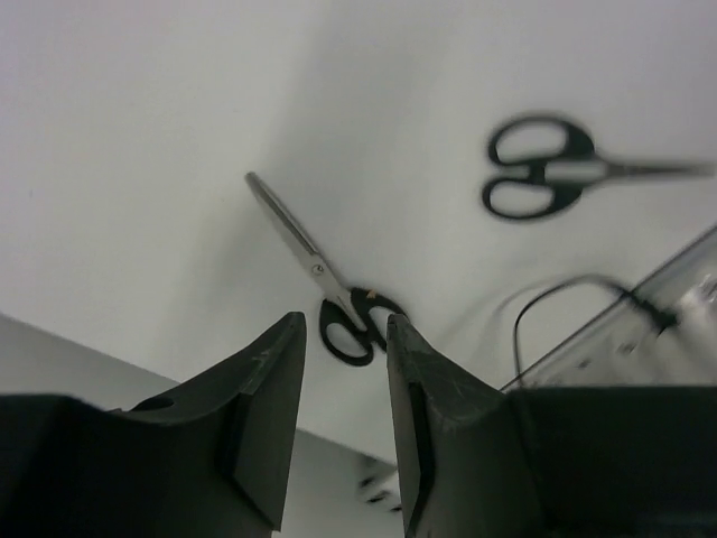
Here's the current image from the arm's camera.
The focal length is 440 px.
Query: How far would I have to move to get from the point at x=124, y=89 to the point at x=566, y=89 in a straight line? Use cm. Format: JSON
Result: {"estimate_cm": 21.4}
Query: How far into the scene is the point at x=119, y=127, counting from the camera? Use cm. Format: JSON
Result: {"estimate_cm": 23.3}
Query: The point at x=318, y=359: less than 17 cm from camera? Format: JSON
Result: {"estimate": false}
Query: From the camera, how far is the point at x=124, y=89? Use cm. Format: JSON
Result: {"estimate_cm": 22.0}
